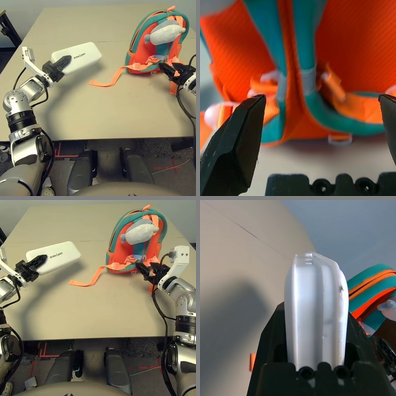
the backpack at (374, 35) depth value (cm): 16.2
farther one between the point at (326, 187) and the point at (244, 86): point at (244, 86)
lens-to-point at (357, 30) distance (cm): 16.2
